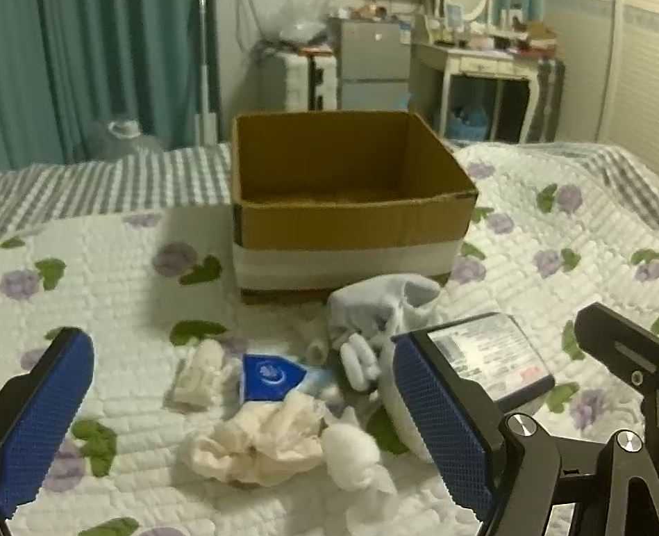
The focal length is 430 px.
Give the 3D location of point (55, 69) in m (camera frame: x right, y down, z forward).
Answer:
(-1.333, -0.981, 1.637)

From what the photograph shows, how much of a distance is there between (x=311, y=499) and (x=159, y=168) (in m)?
0.483

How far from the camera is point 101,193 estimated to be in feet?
1.574

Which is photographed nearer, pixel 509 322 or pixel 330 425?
pixel 330 425

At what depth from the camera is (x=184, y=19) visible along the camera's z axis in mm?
1848

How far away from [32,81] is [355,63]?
1.519 m

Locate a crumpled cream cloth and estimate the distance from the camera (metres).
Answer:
(257,445), 0.242 metres

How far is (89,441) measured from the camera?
24.6 cm

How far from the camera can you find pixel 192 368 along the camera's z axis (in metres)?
0.295

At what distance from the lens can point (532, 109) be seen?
2.306 metres

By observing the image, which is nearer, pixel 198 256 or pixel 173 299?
pixel 173 299

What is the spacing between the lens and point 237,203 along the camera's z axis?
12.67 inches

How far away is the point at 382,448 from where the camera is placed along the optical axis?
10.95 inches

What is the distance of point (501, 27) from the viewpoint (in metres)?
2.238

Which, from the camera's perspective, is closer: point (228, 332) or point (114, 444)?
point (114, 444)

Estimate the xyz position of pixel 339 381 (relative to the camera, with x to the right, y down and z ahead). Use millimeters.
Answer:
(9, 84, 314)

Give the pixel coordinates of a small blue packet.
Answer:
(271, 377)

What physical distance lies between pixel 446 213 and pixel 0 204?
0.559m

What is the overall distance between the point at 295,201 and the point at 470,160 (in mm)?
300
